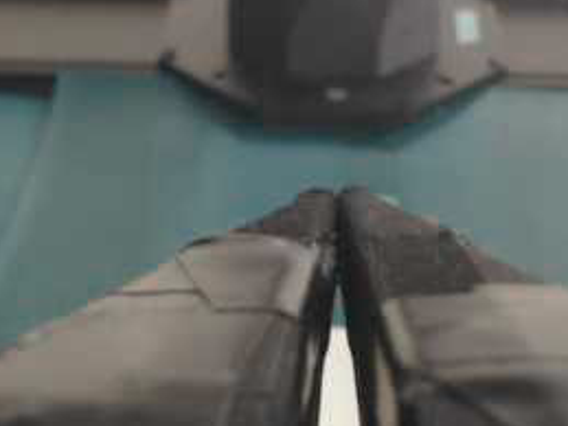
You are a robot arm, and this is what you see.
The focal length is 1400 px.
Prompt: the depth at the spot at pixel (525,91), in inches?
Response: 30.7 inches

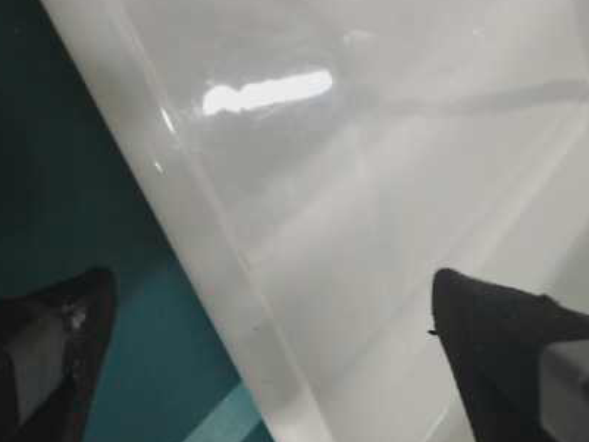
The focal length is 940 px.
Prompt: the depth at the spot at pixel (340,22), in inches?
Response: 8.1 inches

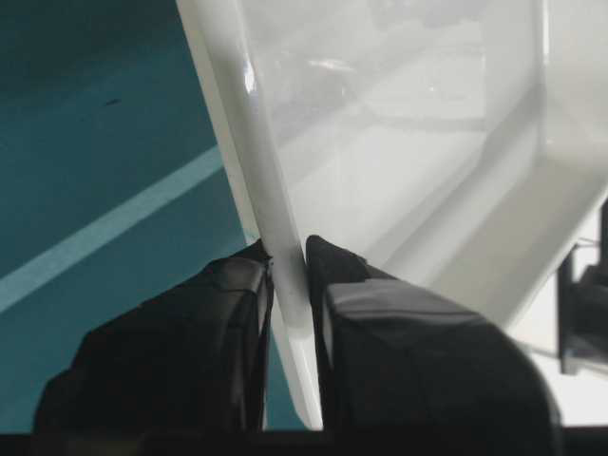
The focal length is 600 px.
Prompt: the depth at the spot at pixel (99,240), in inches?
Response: 9.7 inches

